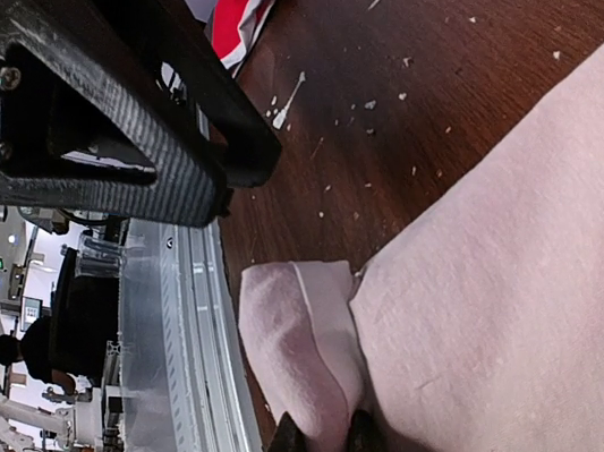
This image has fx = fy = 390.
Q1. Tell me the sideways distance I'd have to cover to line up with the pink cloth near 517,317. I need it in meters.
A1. 0.031 m right.

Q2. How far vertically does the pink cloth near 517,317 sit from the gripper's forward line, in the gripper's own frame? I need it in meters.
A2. 0.049 m up.

